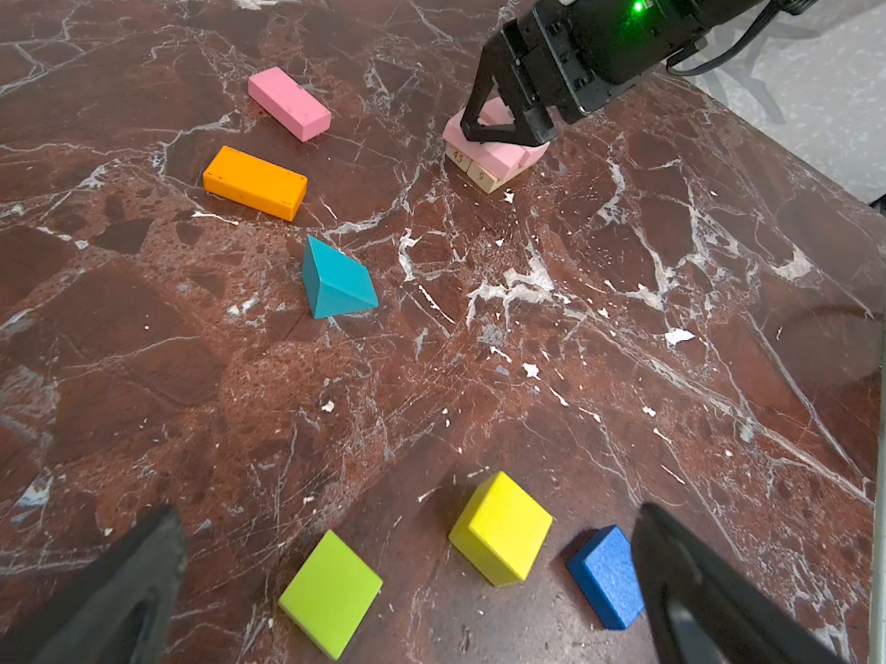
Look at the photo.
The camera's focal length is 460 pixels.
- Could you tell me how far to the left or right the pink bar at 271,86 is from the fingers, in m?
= left by 0.098
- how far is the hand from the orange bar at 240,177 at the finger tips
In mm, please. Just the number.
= 245
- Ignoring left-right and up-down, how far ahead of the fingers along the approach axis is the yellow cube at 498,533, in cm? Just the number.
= 6.7
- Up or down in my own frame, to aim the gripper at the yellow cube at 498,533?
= down
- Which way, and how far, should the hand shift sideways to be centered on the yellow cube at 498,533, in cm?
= right by 4.1
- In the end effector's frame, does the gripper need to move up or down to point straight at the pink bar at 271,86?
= up
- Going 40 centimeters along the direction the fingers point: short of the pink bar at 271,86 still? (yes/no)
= No
